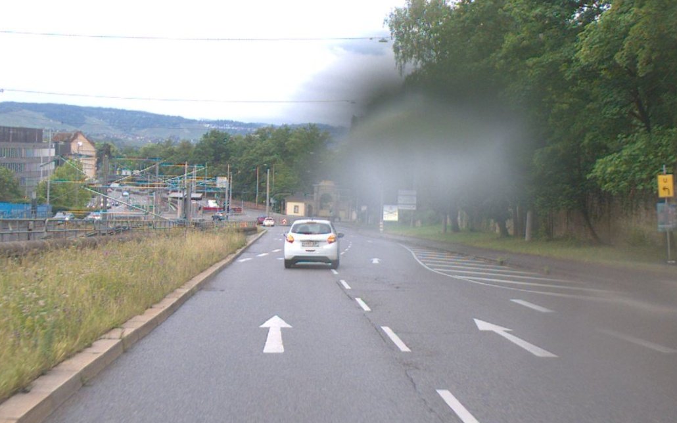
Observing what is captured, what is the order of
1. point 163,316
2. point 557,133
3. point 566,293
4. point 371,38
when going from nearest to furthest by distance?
point 163,316 < point 566,293 < point 557,133 < point 371,38

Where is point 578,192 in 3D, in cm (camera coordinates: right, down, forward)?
(1083, -84, 4802)

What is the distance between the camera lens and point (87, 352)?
10.4 m

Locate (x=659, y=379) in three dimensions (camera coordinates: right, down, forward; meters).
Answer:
(3.22, 1.60, 10.69)

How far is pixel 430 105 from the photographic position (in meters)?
60.2

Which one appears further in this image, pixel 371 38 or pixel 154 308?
pixel 371 38

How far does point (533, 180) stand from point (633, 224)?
16.2ft

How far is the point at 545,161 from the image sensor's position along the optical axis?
4341 cm

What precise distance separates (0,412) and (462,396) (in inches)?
155

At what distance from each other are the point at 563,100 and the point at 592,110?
14.3 ft

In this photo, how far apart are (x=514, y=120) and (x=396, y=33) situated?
66.1 ft

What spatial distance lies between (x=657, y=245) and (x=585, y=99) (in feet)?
19.5

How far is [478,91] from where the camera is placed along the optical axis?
225ft

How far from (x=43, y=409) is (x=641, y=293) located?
1740cm

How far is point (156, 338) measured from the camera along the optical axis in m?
13.2

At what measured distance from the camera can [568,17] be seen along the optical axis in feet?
139

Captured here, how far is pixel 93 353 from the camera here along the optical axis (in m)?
10.4

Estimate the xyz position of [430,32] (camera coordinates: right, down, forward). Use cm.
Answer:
(540, -1004, 6247)

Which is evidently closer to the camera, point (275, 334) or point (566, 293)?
point (275, 334)

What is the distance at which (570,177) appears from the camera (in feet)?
159

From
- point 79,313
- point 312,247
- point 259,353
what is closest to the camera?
point 79,313

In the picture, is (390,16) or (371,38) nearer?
(371,38)

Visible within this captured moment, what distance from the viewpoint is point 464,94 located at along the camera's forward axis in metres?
61.1
